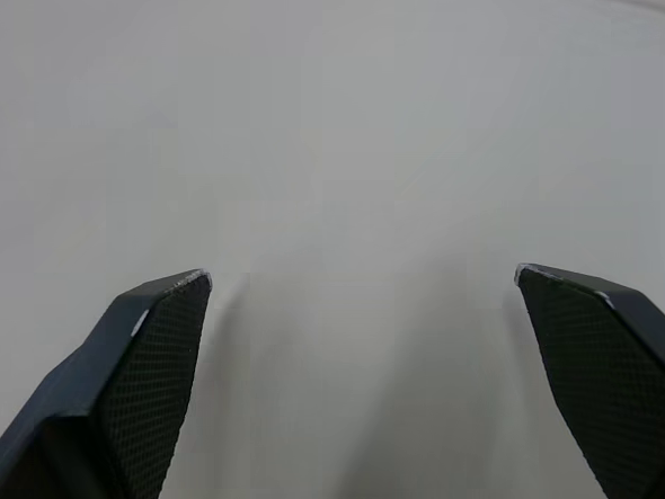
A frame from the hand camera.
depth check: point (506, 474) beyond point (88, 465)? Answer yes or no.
Yes
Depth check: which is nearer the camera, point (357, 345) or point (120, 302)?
point (120, 302)
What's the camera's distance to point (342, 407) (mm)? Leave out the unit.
99
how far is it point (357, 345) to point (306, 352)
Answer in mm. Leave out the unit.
13
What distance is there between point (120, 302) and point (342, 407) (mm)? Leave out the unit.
53
